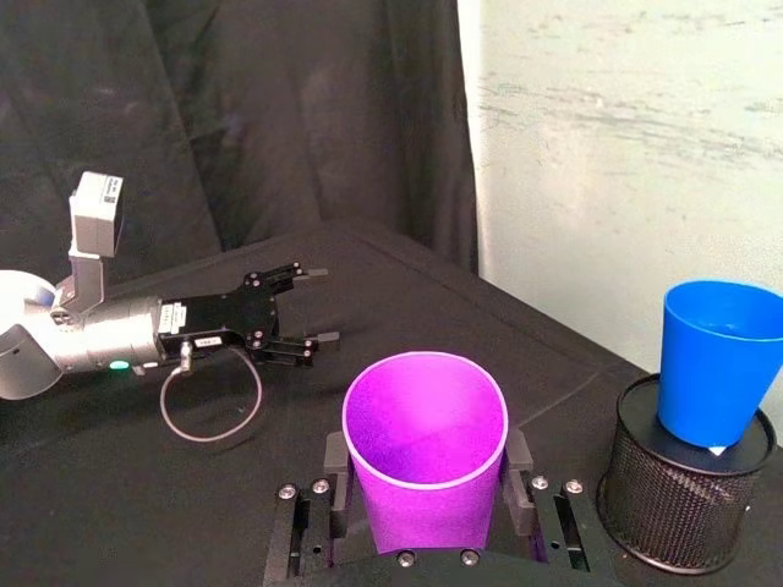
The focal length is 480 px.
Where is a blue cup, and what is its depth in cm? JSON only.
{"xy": [717, 361], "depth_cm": 23.8}
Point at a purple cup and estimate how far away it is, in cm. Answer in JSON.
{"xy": [426, 453], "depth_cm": 18.2}
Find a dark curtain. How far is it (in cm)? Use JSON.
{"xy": [245, 121], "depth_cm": 76.4}
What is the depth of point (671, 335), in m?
0.258
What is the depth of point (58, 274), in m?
0.711
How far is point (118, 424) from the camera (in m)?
0.475
